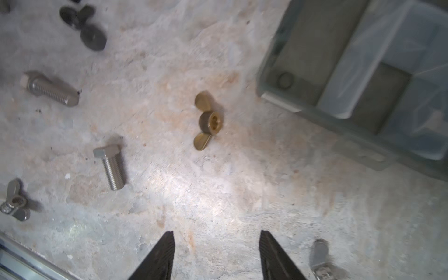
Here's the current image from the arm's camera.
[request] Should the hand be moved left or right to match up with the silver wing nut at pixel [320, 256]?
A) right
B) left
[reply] A) right
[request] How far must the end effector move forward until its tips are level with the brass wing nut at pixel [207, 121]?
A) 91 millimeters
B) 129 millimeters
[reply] A) 91 millimeters
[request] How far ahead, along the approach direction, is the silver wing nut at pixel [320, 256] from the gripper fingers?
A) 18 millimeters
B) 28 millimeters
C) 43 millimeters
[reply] C) 43 millimeters
